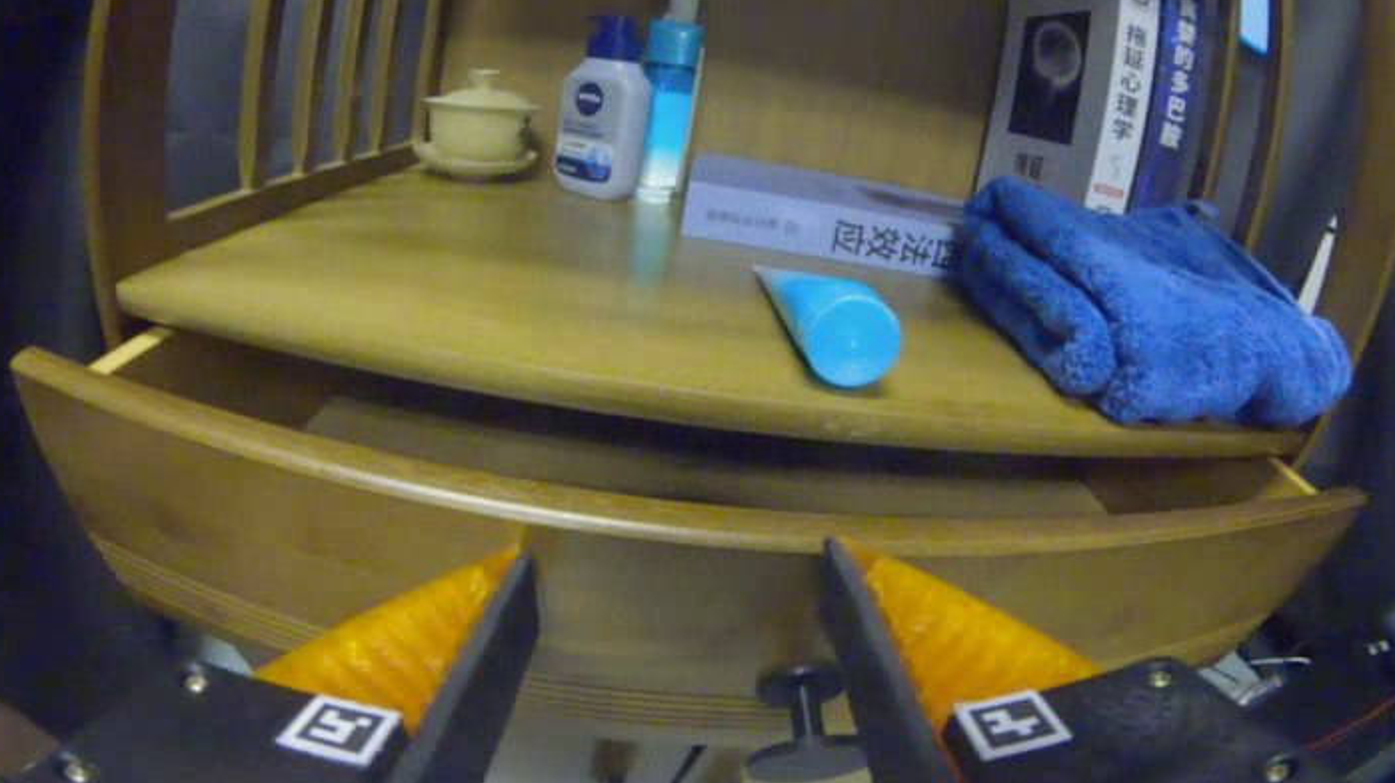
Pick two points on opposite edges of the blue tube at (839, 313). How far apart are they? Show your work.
Real span ≈ 3.2 cm
Endpoints: (789, 343), (876, 293)
Apparent span = √((876 - 789)² + (343 - 293)²) = 100 px
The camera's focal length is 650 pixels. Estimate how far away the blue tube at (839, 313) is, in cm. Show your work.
Depth = focal length × real span / apparent span = 650 × 3.2 / 100 = 20.8 cm
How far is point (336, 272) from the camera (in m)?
0.23
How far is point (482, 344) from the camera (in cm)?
19.4
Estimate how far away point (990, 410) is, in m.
0.21
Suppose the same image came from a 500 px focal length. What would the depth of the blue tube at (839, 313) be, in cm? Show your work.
Depth = focal length × real span / apparent span = 500 × 3.2 / 100 = 16.0 cm
